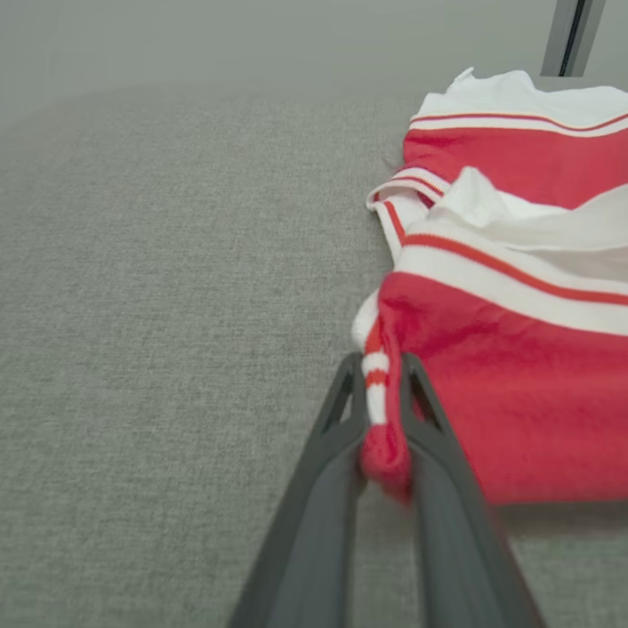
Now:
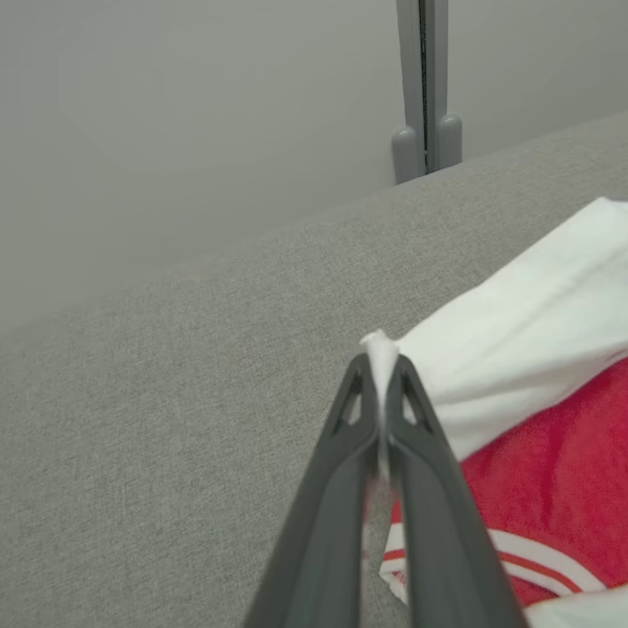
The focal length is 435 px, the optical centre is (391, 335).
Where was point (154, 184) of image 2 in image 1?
[311, 63]
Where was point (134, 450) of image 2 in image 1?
[235, 116]
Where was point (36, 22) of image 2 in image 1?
out of view
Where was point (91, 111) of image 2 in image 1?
out of view
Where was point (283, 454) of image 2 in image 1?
[346, 134]
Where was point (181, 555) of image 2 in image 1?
[241, 158]
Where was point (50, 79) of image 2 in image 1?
out of view
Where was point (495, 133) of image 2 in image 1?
hidden
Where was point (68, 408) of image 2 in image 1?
[197, 96]
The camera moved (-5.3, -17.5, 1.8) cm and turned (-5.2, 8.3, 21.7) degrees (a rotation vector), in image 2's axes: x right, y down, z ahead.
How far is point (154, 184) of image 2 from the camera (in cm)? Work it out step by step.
Same point in image 1: (311, 63)
Lens distortion: small
With the camera's turn undone = (311, 63) rotated by (5.2, -8.3, -21.7) degrees = (121, 56)
Disparity in y = 56 − 184 = -128 px
Pixels from centre = 56 − 335 = -279 px
Depth = (focal length × move down − pixels from centre × move ahead) ÷ disparity = (435 × (-17.5) − (-279) × 1.8) ÷ (-128) = (-7612.5 − (-502.2)) ÷ (-128) = -7110.3 ÷ (-128) = 55.5 cm
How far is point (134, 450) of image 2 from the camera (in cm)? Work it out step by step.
Same point in image 1: (235, 116)
Lens distortion: small
With the camera's turn undone = (235, 116) rotated by (5.2, -8.3, -21.7) degrees = (61, 142)
Disparity in y = 142 − 450 = -308 px
Pixels from centre = 142 − 335 = -193 px
Depth = (focal length × move down − pixels from centre × move ahead) ÷ disparity = (435 × (-17.5) − (-193) × 1.8) ÷ (-308) = (-7612.5 − (-347.4)) ÷ (-308) = -7265.1 ÷ (-308) = 23.6 cm
